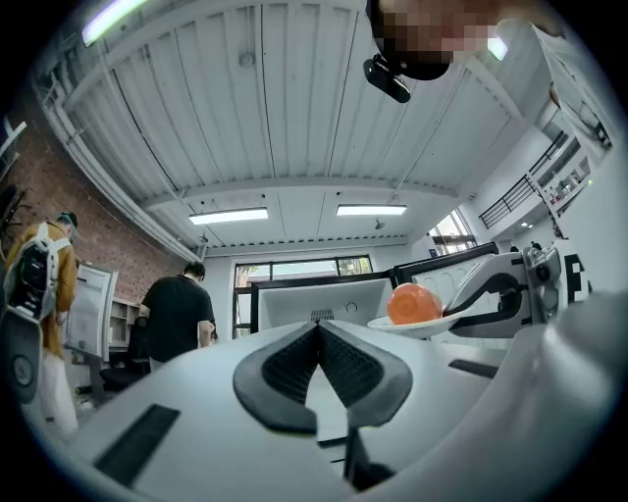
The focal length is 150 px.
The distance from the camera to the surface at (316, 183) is one hundred eighty-two centimetres.
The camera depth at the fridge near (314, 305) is fifty-five centimetres.
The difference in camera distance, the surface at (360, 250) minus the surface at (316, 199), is one hundred sixty centimetres.
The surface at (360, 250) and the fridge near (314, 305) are three hundred fifty-seven centimetres apart.
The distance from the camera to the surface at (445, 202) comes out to two hundred forty-three centimetres.
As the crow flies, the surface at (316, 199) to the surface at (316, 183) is forty-seven centimetres.
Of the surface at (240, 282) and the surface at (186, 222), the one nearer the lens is the surface at (186, 222).
